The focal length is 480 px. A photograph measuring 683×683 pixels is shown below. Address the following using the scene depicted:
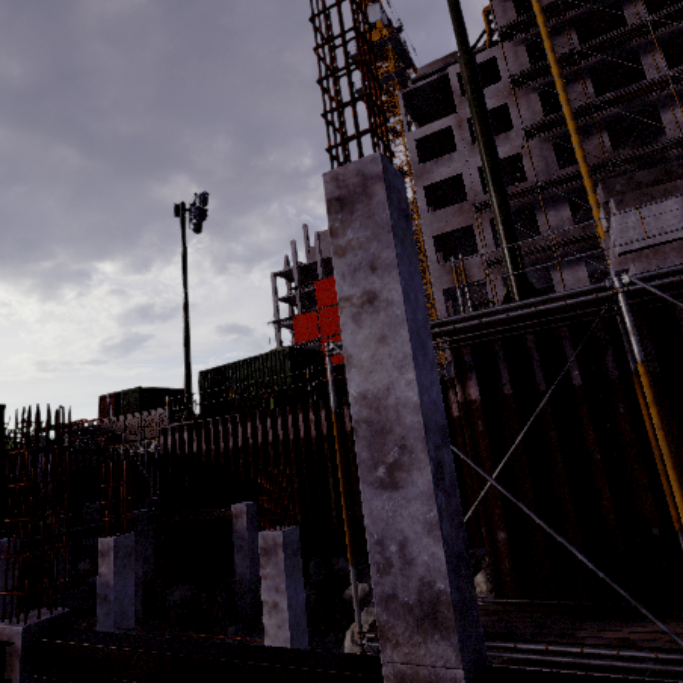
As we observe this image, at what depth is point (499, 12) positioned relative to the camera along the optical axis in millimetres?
33583

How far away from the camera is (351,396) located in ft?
13.3

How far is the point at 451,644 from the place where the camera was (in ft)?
11.4

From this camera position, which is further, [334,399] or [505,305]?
[334,399]

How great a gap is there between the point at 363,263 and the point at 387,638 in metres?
2.86

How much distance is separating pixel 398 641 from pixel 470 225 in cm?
3230

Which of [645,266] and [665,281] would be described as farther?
[645,266]

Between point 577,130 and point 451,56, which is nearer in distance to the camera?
point 577,130

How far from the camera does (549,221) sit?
30428 mm

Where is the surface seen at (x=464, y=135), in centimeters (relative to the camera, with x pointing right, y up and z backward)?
(887, 1495, -3377)

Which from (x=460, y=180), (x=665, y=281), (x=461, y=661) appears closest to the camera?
(x=461, y=661)

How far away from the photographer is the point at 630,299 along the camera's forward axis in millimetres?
6934

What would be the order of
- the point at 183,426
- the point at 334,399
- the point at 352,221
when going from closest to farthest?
the point at 352,221, the point at 334,399, the point at 183,426

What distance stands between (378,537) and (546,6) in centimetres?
3792

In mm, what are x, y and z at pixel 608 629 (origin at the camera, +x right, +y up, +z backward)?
(3152, -3368, -6009)

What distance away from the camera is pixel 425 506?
3660mm

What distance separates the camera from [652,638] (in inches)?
223

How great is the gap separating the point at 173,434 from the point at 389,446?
65.7 feet

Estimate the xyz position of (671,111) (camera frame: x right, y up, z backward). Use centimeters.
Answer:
(1963, 1378, -2781)

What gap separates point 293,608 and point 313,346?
187 feet

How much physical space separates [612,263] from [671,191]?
6.52 feet

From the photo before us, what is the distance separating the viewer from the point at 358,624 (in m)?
6.73

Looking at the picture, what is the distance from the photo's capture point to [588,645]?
574 centimetres
